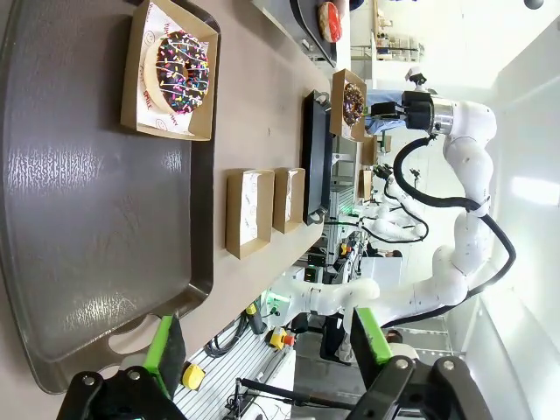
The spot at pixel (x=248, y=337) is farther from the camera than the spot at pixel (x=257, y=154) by 39.7cm.
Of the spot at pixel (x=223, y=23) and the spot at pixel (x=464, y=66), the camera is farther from the spot at pixel (x=464, y=66).
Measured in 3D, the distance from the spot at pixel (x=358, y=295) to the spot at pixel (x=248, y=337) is 41.1cm.
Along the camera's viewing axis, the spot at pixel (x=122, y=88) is 28.0cm out.
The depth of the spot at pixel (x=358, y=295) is 107.5cm.
